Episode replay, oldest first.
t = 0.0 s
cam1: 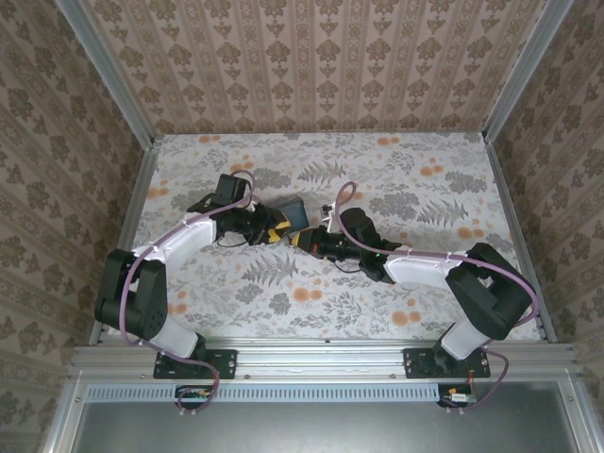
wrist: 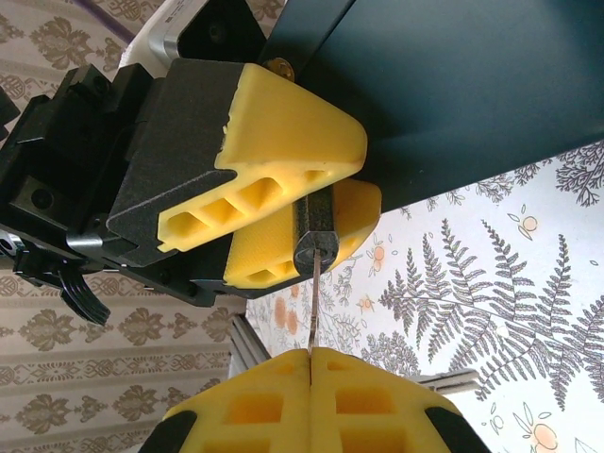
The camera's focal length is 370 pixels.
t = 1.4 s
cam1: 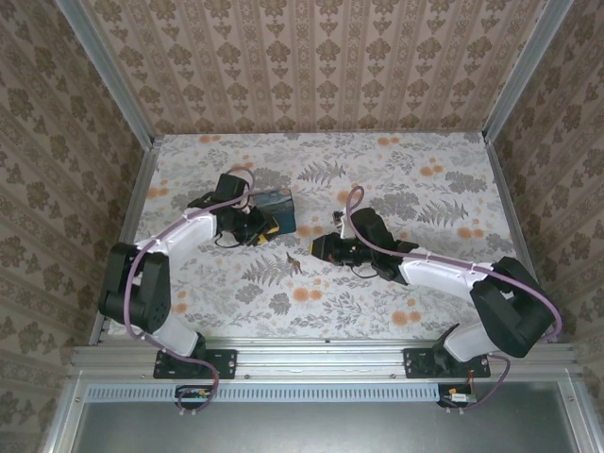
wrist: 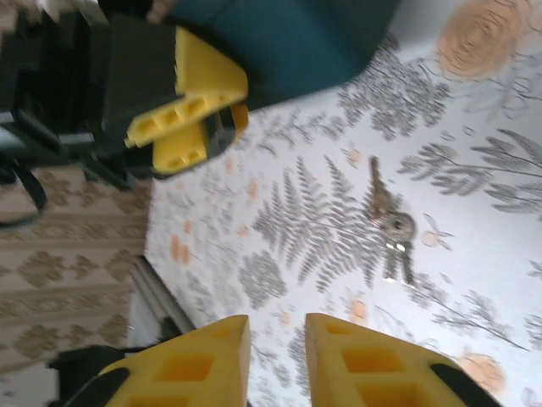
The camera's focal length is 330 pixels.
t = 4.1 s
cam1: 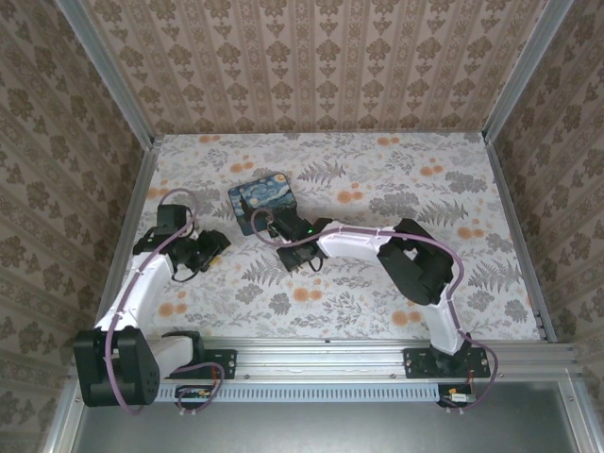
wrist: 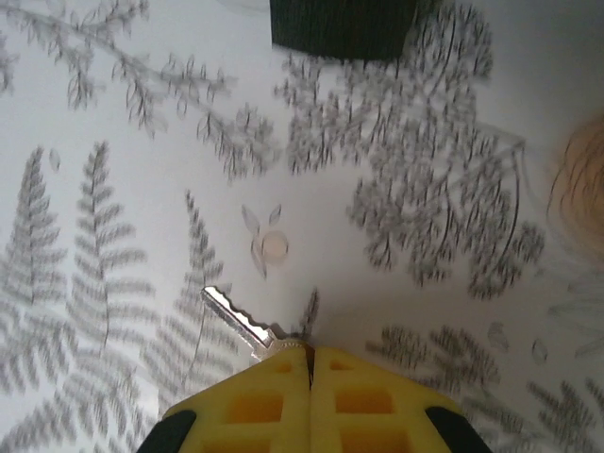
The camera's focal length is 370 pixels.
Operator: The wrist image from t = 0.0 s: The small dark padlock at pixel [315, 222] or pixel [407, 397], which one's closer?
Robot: pixel [407, 397]
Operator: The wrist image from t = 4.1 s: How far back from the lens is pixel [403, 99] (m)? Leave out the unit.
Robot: 0.094
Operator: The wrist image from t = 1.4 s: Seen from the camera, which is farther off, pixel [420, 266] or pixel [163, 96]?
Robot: pixel [420, 266]
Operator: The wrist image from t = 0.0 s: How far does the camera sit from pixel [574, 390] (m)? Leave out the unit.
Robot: 0.160
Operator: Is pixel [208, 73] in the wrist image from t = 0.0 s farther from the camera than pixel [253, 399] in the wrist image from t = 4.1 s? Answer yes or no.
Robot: yes
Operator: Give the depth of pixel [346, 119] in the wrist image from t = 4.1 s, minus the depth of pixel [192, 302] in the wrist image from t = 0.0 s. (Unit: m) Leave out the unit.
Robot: -0.056
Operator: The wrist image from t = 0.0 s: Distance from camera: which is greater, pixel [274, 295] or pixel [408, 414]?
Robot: pixel [274, 295]
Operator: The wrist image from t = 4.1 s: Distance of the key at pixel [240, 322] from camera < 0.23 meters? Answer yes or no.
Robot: yes
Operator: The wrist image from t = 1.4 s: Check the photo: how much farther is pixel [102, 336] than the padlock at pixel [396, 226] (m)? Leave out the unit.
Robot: 0.476
